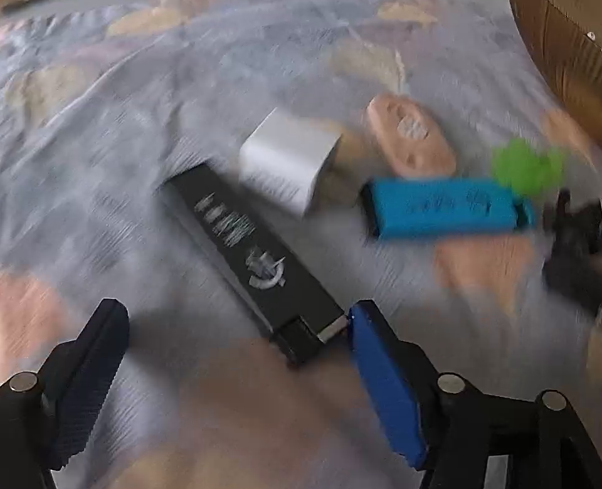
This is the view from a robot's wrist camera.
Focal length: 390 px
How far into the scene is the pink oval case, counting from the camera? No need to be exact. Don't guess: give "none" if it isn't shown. approx. 17 cm
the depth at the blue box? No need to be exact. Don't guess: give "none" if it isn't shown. approx. 15 cm
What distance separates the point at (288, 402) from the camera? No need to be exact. approx. 11 cm
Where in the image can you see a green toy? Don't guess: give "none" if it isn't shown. (528, 166)
